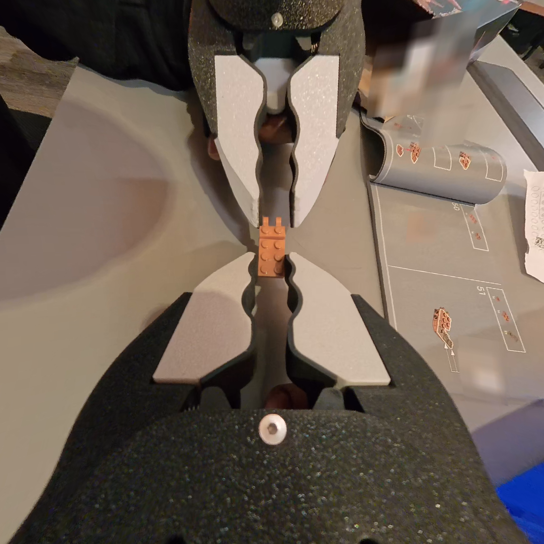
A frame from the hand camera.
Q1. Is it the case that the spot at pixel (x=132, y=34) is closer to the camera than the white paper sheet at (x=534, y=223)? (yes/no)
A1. Yes.

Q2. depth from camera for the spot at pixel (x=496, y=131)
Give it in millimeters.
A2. 338 millimeters.

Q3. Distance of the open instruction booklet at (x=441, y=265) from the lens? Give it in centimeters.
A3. 20.8 centimeters.

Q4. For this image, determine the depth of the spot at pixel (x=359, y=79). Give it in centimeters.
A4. 12.5 centimeters.

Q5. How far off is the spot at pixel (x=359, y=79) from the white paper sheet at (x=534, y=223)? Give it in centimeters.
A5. 27.1 centimeters.

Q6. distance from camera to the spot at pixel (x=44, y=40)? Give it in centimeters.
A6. 21.5 centimeters.

